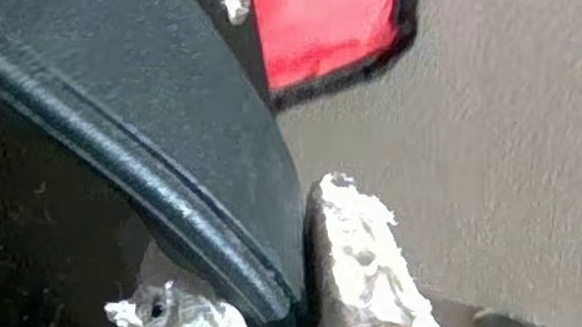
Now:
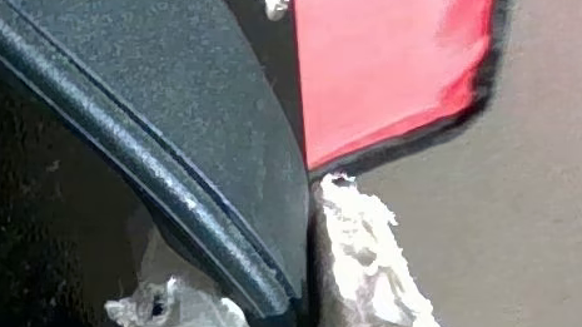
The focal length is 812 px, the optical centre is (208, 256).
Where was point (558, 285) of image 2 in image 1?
[447, 227]
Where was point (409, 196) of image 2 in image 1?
[299, 154]
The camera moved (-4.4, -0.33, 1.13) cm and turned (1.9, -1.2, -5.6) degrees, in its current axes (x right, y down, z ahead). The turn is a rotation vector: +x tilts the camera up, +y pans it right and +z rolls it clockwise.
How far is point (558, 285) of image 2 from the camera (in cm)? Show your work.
Match in image 1: (447, 227)
Lens distortion: small
With the camera's turn undone = (447, 227) rotated by (-1.9, 1.2, 5.6) degrees = (466, 278)
Parallax in x = 466 - 558 = -92 px
Pixels from centre = 466 - 208 = 258 px
Depth = (focal length * move right - pixels from centre * move ahead) / parallax = (812 * (-4.4) - 258 * 1.13) / (-92) = (-3572.8 - 291.54) / (-92) = -3864.34 / (-92) = 42.0 cm
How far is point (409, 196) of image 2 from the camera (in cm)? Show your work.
Match in image 1: (299, 154)
Lens distortion: small
With the camera's turn undone = (299, 154) rotated by (-1.9, 1.2, 5.6) degrees = (324, 191)
Parallax in x = 324 - 409 = -85 px
Pixels from centre = 324 - 208 = 116 px
Depth = (focal length * move right - pixels from centre * move ahead) / parallax = (812 * (-4.4) - 116 * 1.13) / (-85) = (-3572.8 - 131.08) / (-85) = -3703.88 / (-85) = 43.6 cm
